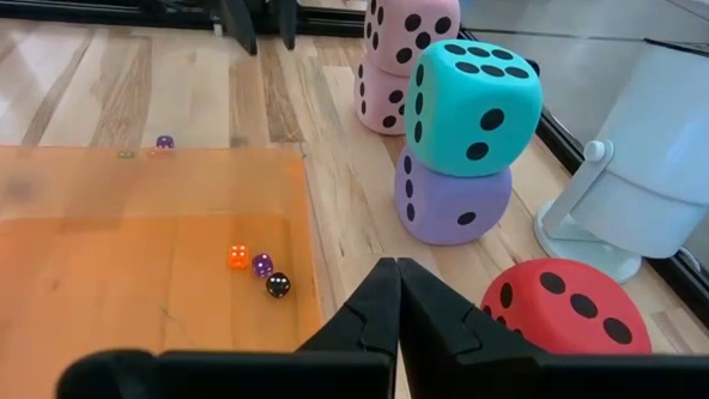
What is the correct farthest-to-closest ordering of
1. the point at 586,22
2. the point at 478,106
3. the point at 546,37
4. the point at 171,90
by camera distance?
the point at 586,22 → the point at 546,37 → the point at 171,90 → the point at 478,106

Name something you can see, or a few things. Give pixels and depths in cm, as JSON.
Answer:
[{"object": "teal die", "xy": [472, 91], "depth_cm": 25.8}, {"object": "red die", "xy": [570, 307], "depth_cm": 23.5}]

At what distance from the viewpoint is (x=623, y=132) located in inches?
11.60

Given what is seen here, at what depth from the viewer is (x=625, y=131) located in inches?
11.57

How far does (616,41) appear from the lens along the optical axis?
11.936 ft

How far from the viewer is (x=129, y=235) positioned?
323 mm

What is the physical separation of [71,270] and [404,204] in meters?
0.273

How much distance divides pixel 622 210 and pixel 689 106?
0.086 meters

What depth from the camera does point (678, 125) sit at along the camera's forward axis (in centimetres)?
26.5

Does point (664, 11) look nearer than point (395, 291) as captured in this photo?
No

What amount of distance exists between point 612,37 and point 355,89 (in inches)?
169.94

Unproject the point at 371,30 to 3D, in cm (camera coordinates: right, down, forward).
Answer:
(1.8, -17.8, 41.5)

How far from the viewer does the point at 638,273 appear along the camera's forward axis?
14.77 inches

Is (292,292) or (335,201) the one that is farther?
(335,201)

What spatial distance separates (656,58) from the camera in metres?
0.274

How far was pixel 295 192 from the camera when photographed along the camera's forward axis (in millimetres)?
346

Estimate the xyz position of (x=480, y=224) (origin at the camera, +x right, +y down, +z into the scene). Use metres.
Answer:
(0.113, 0.023, 0.347)

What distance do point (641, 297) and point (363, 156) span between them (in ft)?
1.004
